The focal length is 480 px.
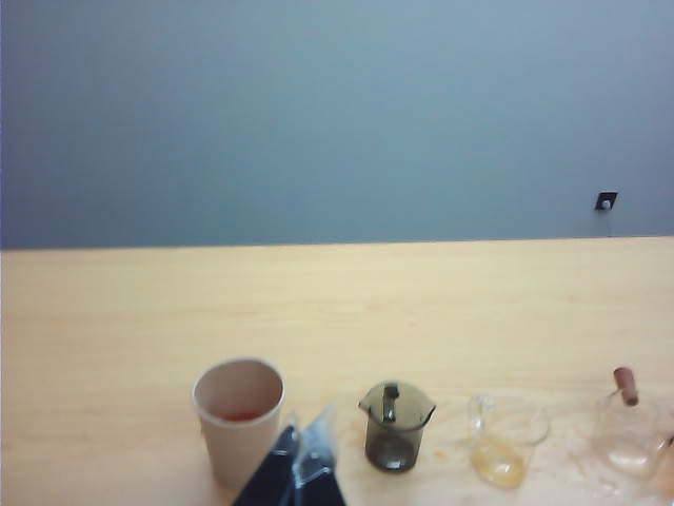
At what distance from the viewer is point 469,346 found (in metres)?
0.597

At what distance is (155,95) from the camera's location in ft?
4.695

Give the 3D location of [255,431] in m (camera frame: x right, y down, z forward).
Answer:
(-0.069, 0.135, 0.365)

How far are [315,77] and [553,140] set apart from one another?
1011 millimetres

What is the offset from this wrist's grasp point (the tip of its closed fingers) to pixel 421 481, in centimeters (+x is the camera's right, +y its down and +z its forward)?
(7.7, 16.4, 33.3)

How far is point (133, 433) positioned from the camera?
0.451 m

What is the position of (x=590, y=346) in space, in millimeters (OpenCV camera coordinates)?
(311, 117, 612)

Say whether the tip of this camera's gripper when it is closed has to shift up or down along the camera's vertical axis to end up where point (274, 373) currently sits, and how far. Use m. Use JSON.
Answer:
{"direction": "down", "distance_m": 0.064}

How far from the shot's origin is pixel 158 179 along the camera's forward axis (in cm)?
155.8

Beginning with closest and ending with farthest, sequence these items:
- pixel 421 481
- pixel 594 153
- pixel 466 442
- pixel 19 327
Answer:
pixel 421 481 → pixel 466 442 → pixel 19 327 → pixel 594 153

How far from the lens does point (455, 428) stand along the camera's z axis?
0.482 meters

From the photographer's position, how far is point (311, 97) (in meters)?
1.535

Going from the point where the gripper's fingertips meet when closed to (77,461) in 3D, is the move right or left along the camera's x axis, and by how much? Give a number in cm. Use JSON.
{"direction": "left", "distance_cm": 22.7}

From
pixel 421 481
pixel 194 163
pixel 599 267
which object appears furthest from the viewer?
pixel 194 163

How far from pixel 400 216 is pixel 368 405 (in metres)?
1.466

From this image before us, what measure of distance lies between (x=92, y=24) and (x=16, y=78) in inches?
10.56

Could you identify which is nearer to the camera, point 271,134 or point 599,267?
point 599,267

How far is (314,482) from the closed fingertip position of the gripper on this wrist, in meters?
0.016

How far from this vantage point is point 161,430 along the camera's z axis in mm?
457

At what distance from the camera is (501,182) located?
1947 mm

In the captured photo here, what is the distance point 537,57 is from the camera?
1.701 meters

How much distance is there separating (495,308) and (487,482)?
288mm

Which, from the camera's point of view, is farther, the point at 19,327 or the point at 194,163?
the point at 194,163

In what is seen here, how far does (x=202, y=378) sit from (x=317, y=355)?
0.189 meters

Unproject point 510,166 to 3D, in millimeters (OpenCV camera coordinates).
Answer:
(656, -353, 1916)

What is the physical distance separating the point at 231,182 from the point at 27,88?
617 millimetres

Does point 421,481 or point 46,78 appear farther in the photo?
point 46,78
